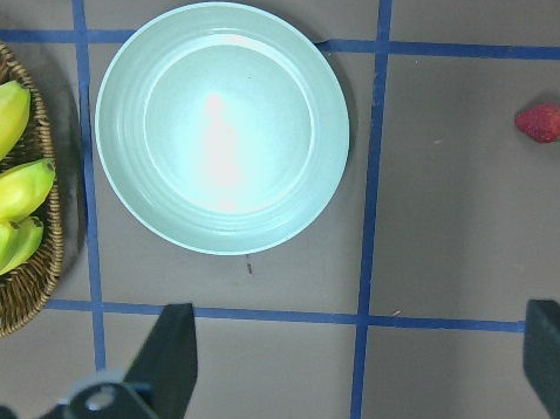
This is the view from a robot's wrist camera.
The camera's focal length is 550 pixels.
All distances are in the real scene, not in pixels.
Query: Estimate the distance that separates the point at (422, 280) and the point at (57, 124). A rough figure will do.
Result: 33 cm
Query: I'd like the distance from the camera to the point at (57, 124). A rough figure will do.
Result: 46 cm
Query: Say the depth of the point at (509, 208). A rough figure will do.
Result: 45 cm
Query: Measure the straight-line distance from the point at (403, 186) to the point at (509, 208). A rough figure will do.
Result: 9 cm
Query: How distant is the point at (125, 190) from the point at (271, 38)? A rough figure will do.
Result: 17 cm
Query: Please verify whether the lens is less than 32 cm from the point at (403, 186). (yes/no)
Result: No
Query: In this picture, how far from the camera is the point at (125, 190)? A rough figure will do.
Result: 45 cm
